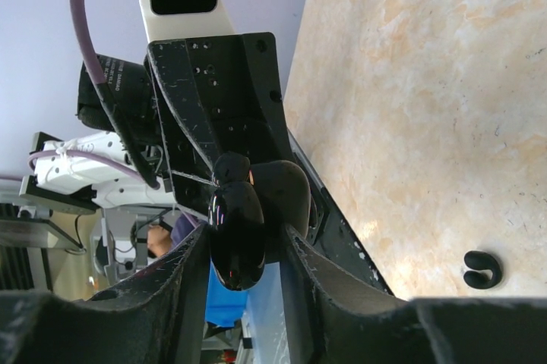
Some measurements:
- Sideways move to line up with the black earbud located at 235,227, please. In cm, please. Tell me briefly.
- Estimate: 0.3 cm to the left.
